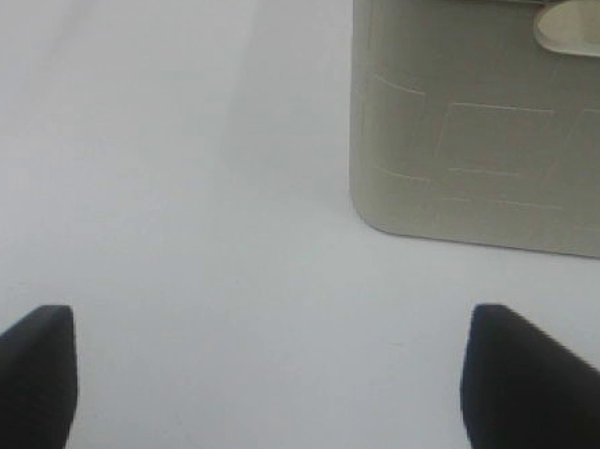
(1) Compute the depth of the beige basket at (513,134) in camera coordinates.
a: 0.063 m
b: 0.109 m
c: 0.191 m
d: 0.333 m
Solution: d
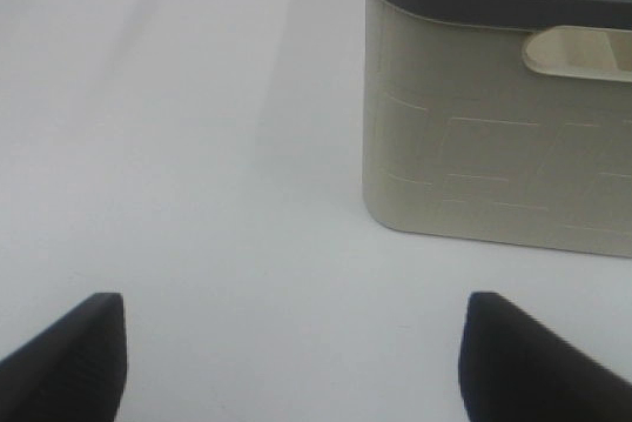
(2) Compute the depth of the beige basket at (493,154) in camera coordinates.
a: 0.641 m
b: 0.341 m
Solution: b
